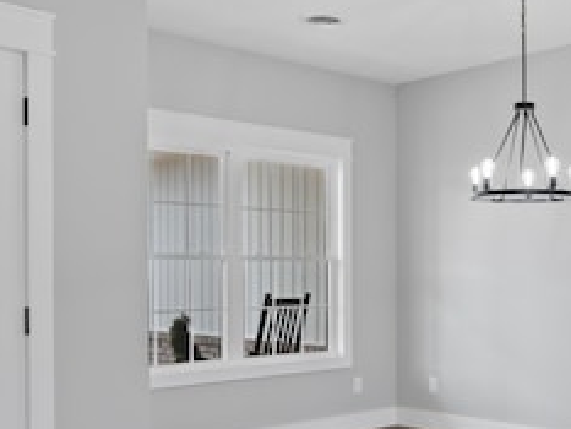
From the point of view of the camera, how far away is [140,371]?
12.6 feet

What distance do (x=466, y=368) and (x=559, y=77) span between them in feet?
7.71

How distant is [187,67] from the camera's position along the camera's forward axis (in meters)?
5.96

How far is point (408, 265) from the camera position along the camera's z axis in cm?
694

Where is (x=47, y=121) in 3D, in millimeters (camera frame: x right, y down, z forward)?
(-944, -366, 3643)

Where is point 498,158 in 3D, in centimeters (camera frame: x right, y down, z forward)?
(165, -43, 620)

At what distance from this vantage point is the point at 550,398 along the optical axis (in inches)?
223

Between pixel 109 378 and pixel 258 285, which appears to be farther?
pixel 258 285

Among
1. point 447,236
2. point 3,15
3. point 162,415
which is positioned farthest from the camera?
point 447,236

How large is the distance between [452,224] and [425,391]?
142 centimetres

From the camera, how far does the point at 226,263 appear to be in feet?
20.1

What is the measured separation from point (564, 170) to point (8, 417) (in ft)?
13.3

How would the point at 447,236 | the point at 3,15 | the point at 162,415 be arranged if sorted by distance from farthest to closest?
1. the point at 447,236
2. the point at 162,415
3. the point at 3,15

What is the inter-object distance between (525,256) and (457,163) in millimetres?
1009

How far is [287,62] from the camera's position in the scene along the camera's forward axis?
6.48m

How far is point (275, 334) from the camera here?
639 cm

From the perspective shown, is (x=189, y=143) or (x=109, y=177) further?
(x=189, y=143)

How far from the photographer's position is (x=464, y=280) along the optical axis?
6.43 metres

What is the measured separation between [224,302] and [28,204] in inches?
105

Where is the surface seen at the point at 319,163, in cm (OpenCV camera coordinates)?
(30, -40, 667)

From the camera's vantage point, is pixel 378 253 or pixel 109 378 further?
pixel 378 253

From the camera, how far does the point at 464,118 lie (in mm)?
6486

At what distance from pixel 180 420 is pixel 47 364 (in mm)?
2268
